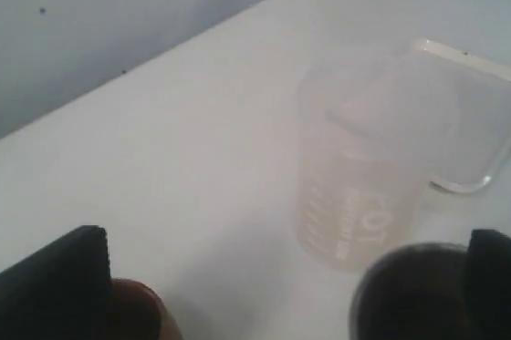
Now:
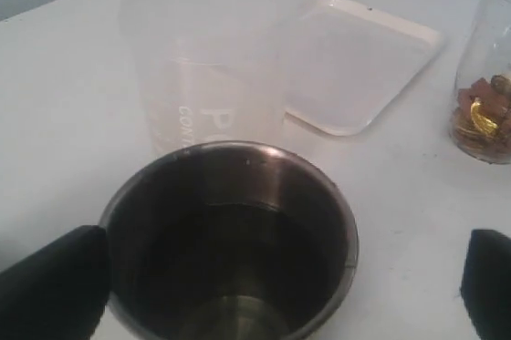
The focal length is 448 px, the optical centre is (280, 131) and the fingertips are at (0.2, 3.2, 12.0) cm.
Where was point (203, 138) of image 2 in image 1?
[363, 216]
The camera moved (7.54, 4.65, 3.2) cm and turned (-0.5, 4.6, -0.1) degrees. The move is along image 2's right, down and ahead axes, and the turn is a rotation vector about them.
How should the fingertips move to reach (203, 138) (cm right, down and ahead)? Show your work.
In image 1: (363, 216)
Lens distortion: small
Without the rotation = (363, 216) rotated by (0.5, -4.6, 0.1) degrees = (326, 211)
Shift in x = 326 - 203 = 123 px
Pixels from centre = 326 - 280 = 46 px
Depth = (focal length * move right - pixels from centre * move ahead) / shift = (448 * 7.54 - 46 * 3.2) / 123 = (3377.92 - 147.2) / 123 = 3230.72 / 123 = 26.3 cm
Right of the camera = (x - centre x) * depth / focal length = (203 - 280) * 26.3 / 448 = -4.5 cm
Down from the camera = (y - centre y) * depth / focal length = (138 - 131) * 26.3 / 448 = 0.4 cm
Offset = (right, down, depth) - fingertips = (-4.5, 0.4, 26.3) - (0.2, 3.2, 12.0) = (-4.7, -2.8, 14.3) cm
Between the fingers? no
